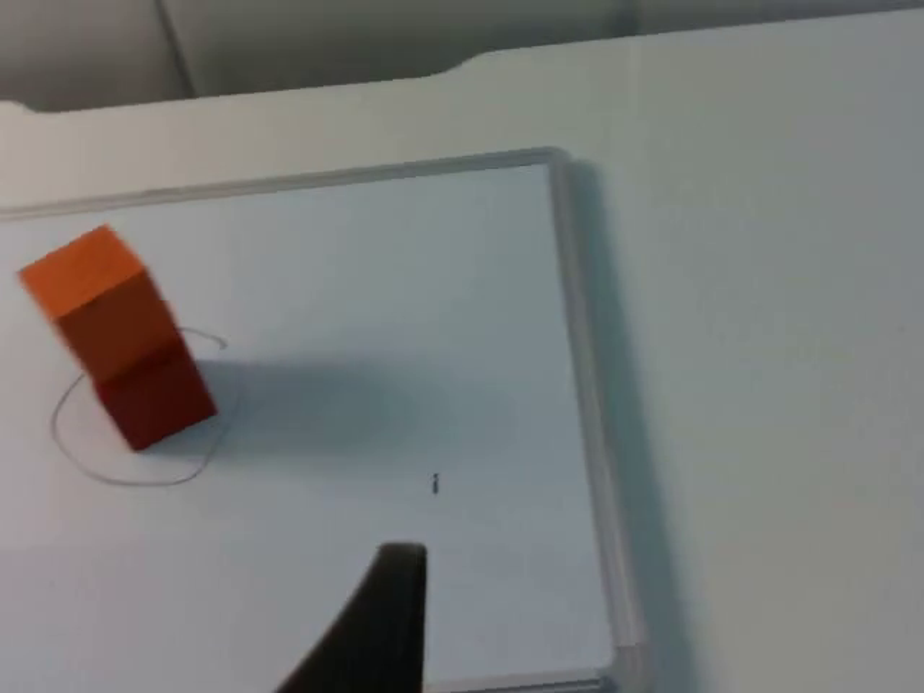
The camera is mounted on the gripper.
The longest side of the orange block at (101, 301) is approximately seven centimetres.
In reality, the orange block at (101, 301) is five centimetres wide.
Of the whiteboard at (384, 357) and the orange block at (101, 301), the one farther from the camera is the whiteboard.
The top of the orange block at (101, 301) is eleven centimetres above the table.
